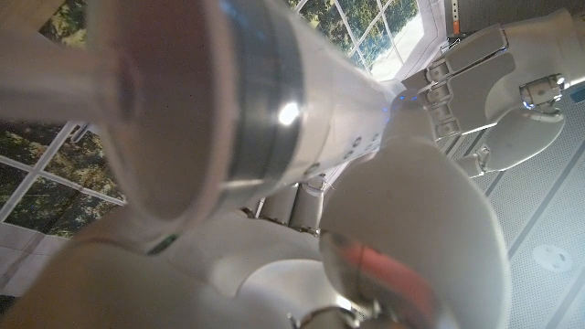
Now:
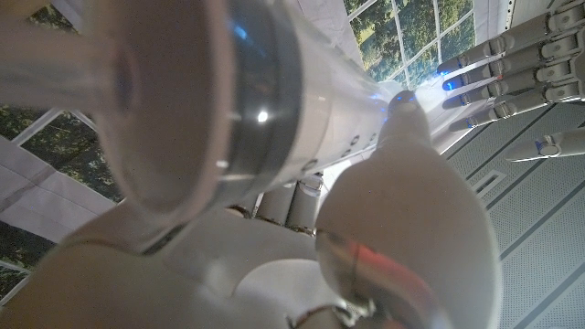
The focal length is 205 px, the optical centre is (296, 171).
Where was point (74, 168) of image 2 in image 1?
[62, 228]
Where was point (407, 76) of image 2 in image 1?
[360, 55]
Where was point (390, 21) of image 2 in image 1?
[332, 8]
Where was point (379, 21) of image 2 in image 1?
[321, 11]
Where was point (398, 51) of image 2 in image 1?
[346, 34]
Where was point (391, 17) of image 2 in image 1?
[332, 4]
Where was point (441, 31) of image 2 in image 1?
[383, 4]
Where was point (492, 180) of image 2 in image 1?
hidden
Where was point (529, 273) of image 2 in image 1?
[511, 203]
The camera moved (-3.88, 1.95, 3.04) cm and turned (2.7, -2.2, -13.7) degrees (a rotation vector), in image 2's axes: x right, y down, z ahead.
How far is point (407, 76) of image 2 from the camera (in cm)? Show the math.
In image 1: (360, 55)
Lens distortion: small, but non-square pixels can throw off triangulation
Depth ≈ 63.8 cm
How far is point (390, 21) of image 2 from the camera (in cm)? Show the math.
In image 1: (332, 8)
Lens distortion: small, but non-square pixels can throw off triangulation
Depth ≈ 54.6 cm
